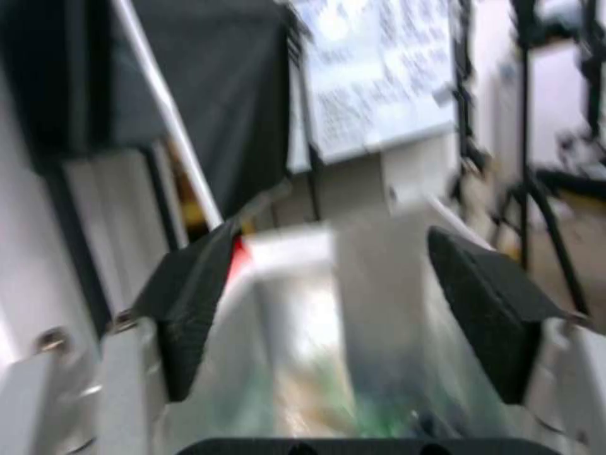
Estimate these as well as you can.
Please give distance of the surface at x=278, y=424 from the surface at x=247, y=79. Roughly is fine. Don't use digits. Seventy-three centimetres
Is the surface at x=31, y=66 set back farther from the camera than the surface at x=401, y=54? Nope
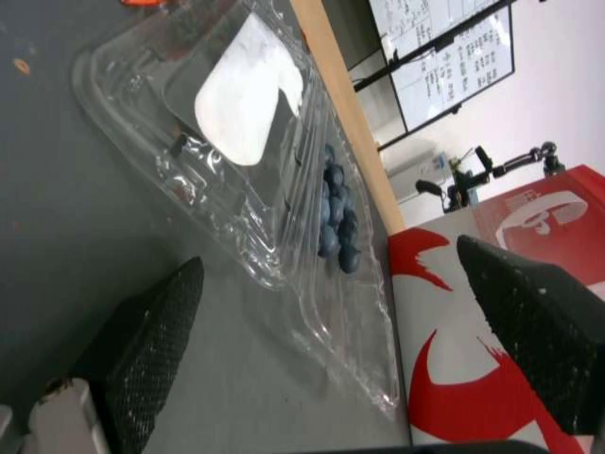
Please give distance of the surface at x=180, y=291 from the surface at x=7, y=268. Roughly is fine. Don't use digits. Four centimetres
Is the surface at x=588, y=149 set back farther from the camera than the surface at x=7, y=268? Yep
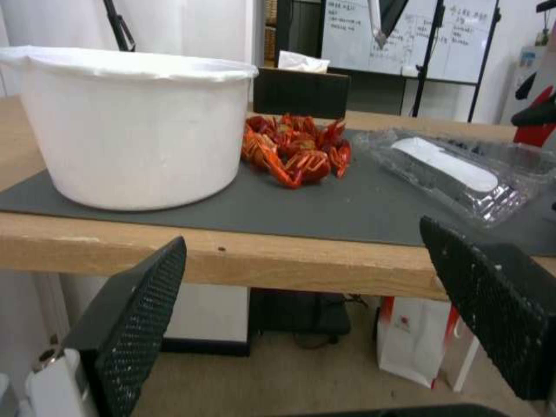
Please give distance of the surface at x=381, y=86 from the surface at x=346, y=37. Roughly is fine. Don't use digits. Fifty-nine centimetres
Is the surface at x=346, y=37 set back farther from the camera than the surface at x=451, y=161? Yep
